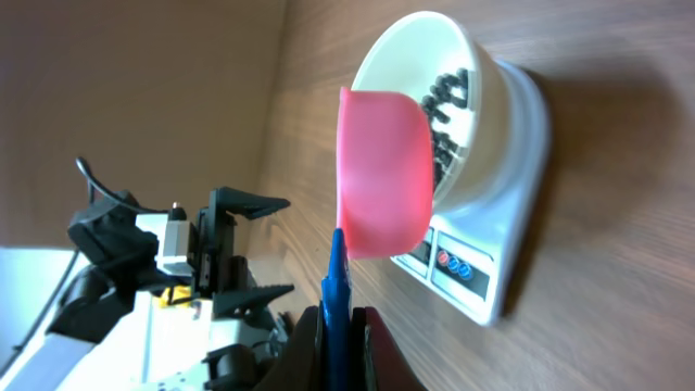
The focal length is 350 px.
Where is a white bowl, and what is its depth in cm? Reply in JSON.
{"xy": [426, 47], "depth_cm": 30.3}
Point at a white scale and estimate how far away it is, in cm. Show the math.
Pixel: (462, 260)
Edges: (441, 295), (544, 103)
Apparent size = sqrt((544 - 441)**2 + (295 - 103)**2) = 218 px
Real size ~ 18.9 cm
Depth = focal length * real size / apparent size = 350 * 18.9 / 218 = 30.3 cm
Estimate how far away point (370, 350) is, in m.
0.069
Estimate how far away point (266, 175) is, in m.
0.966
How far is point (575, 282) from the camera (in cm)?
24.8
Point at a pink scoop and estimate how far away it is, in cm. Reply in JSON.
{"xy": [384, 150], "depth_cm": 13.3}
